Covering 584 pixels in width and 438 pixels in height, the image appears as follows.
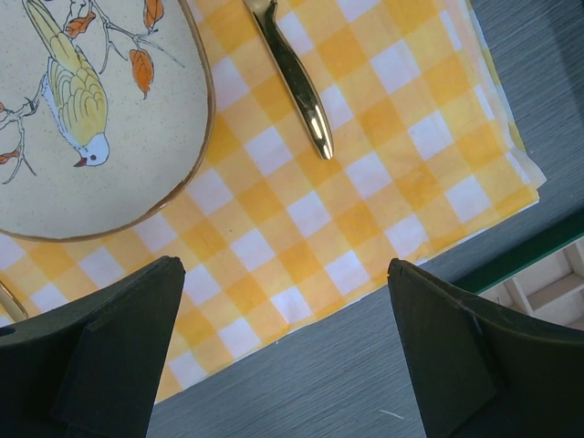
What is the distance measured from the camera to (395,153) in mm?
248

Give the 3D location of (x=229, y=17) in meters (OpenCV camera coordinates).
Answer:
(-0.040, -0.128, 0.224)

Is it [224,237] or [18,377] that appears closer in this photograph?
[18,377]

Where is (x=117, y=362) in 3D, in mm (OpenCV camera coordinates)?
(-46, 37, 93)

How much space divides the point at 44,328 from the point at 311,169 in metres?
0.20

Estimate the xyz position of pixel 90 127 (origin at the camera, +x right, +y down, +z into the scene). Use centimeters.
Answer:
(-13.2, -6.1, 23.1)

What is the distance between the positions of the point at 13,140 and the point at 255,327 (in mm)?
210

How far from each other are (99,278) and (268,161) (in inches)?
6.05

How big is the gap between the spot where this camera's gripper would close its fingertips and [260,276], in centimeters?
12.3

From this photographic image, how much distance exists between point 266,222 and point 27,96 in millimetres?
173

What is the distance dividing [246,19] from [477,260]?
0.790ft

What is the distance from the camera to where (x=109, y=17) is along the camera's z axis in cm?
21.6

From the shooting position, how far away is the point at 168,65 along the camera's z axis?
8.72 inches

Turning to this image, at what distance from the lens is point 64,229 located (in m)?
0.24

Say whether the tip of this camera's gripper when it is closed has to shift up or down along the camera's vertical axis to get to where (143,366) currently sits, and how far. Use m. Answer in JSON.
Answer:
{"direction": "down", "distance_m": 0.027}

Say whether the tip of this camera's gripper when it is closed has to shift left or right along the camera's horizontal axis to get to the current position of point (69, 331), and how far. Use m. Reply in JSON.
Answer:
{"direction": "left", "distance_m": 0.043}

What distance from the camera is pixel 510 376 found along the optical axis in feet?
0.23

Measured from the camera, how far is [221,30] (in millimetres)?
225

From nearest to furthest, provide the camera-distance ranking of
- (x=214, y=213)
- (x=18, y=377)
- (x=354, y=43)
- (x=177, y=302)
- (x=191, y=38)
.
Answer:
(x=18, y=377)
(x=177, y=302)
(x=191, y=38)
(x=354, y=43)
(x=214, y=213)

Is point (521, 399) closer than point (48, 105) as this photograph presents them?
Yes

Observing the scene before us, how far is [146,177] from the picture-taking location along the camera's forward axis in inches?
9.34

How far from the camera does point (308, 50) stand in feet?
0.76

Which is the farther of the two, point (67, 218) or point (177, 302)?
point (67, 218)

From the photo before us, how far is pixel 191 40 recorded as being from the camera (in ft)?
0.69

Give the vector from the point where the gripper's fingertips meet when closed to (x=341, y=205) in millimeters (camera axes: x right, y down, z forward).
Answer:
(38, -29, 106)

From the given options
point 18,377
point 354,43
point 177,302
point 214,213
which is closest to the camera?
point 18,377

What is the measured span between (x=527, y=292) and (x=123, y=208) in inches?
12.23
